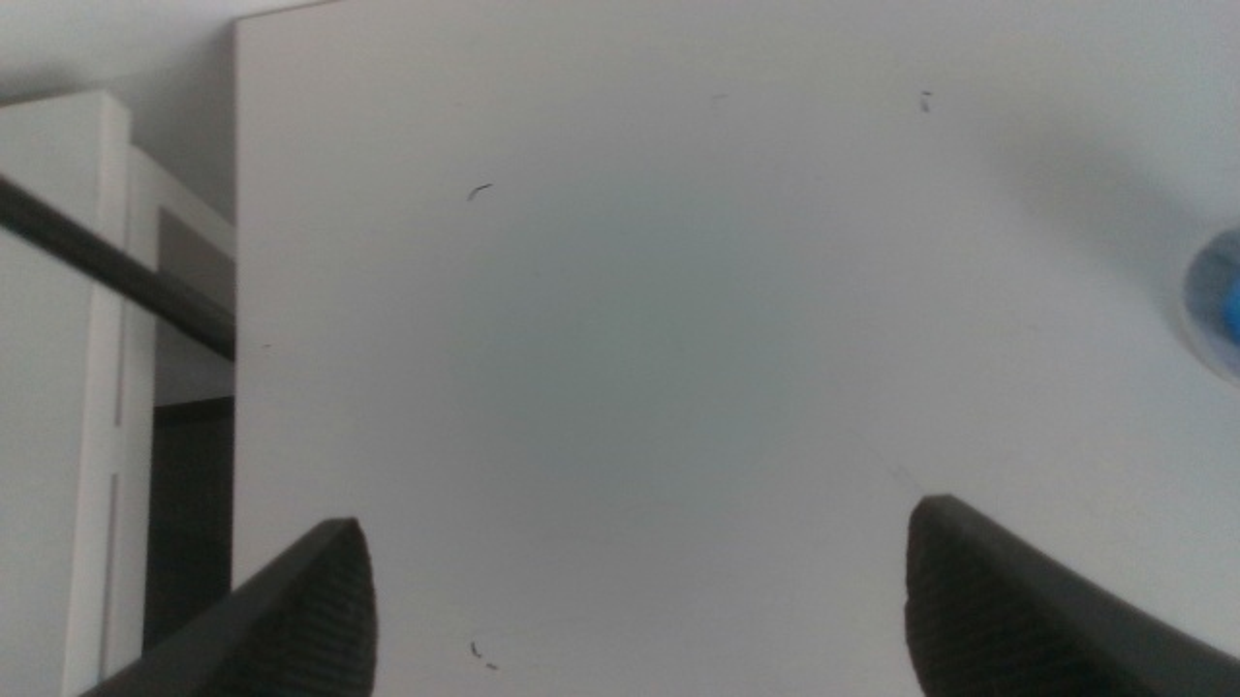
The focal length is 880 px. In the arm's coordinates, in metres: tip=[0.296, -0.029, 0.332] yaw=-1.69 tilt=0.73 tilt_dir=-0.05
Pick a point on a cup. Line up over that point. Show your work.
Cup: pixel (1221, 306)
Going straight down, the gripper lands at: (683, 653)
Offset right in the picture ≈ 0.262 m
Offset up in the picture ≈ 0.148 m
Picture right, in the arm's axes = (cos(yaw), sin(yaw)) = (cos(-1.69), sin(-1.69)) = (-0.119, -0.993)
Picture up, in the arm's axes = (-sin(yaw), cos(yaw)) = (0.993, -0.119)
Move = offset right * picture right + offset up * picture up = 0.262 * (-0.119, -0.993) + 0.148 * (0.993, -0.119) = (0.116, -0.278) m
Goal = tip + move = (0.296, -0.029) + (0.116, -0.278) = (0.412, -0.307) m
Distance to move = sqrt(0.116^2 + (-0.278)^2) = 0.301 m
Lined up before the move (within 0.02 m)? 0.301 >= 0.02, so no
